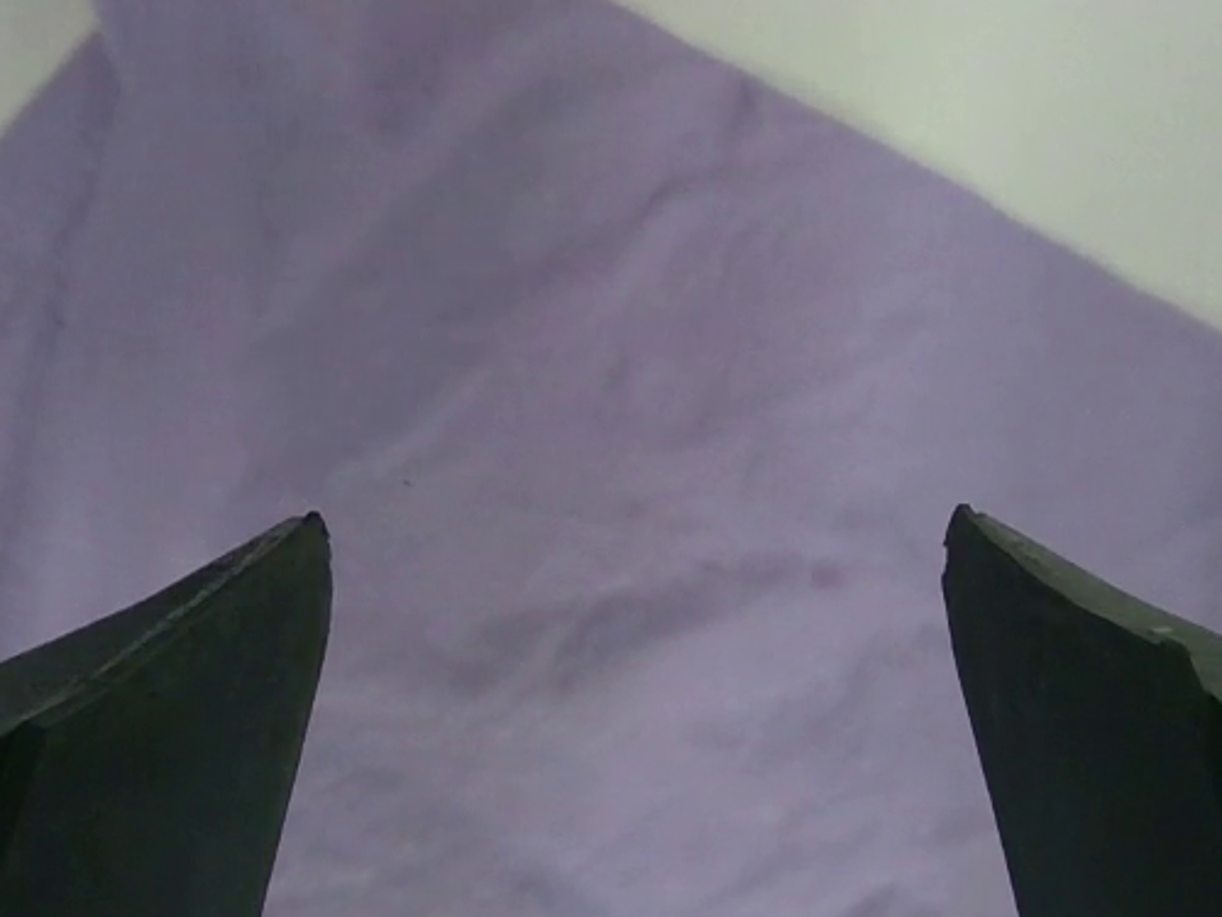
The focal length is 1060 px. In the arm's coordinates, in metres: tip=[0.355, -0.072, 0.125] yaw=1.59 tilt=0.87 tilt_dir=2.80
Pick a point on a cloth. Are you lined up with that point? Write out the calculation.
Cloth: pixel (409, 260)
Spot straight below the gripper: (462, 453)
Error right in the picture ≈ -0.011 m
Error up in the picture ≈ 0.044 m
Picture right, in the arm's axes = (cos(yaw), sin(yaw)) = (cos(1.59), sin(1.59)) = (-0.019, 1.000)
Picture up, in the arm's axes = (-sin(yaw), cos(yaw)) = (-1.000, -0.019)
Move = error right * picture right + error up * picture up = -0.011 * (-0.019, 1.000) + 0.044 * (-1.000, -0.019) = (-0.044, -0.012) m
New position = tip + move = (0.355, -0.072) + (-0.044, -0.012) = (0.311, -0.084) m
Distance to move = sqrt((-0.044)^2 + (-0.012)^2) = 0.046 m
Lined up (within 0.02 m)? 0.046 >= 0.02, so no
